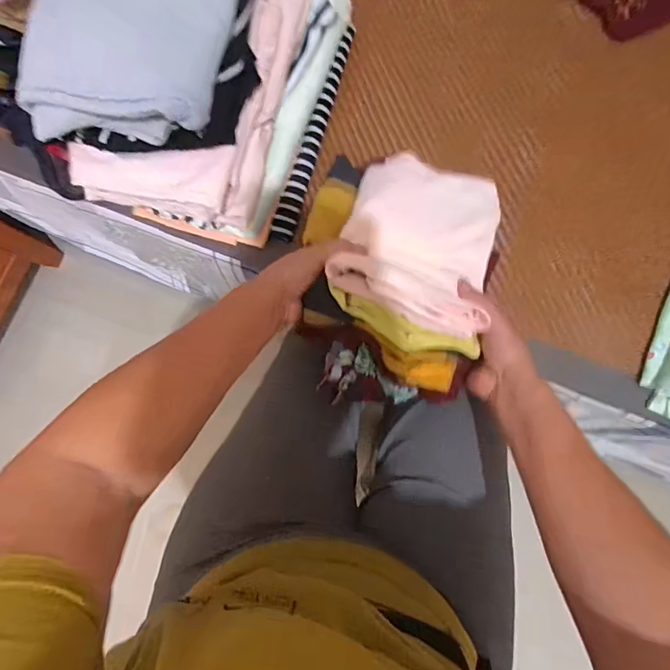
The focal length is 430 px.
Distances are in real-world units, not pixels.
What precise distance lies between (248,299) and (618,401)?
488mm

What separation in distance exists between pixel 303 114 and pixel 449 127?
209mm

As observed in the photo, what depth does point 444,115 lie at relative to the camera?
1.989ft

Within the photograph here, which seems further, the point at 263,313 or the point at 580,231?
the point at 580,231

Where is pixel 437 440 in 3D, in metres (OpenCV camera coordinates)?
(0.116, 0.119, 0.485)

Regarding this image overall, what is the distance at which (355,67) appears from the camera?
603mm

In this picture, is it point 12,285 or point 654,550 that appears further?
point 12,285

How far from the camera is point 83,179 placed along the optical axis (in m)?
0.451

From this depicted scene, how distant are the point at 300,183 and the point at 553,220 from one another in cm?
33.5

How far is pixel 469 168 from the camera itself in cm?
59.6

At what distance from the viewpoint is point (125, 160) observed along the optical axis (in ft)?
1.406

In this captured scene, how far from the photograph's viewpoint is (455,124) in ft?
1.981

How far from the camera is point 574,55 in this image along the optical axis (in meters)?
0.613

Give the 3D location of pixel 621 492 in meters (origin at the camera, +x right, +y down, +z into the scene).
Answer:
(0.218, 0.119, 0.327)

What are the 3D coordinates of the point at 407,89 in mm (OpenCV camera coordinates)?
(103, -349, 613)

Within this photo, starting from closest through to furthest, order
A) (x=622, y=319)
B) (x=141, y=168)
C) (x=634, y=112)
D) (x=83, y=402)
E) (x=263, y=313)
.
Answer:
(x=83, y=402) → (x=263, y=313) → (x=141, y=168) → (x=622, y=319) → (x=634, y=112)

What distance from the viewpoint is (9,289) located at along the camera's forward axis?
990mm

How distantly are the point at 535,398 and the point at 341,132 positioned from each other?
42.7 cm

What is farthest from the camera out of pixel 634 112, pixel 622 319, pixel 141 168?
pixel 634 112

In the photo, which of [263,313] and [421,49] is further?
[421,49]

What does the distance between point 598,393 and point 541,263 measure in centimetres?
18.7

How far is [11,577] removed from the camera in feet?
0.613

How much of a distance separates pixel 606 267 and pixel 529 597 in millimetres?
410
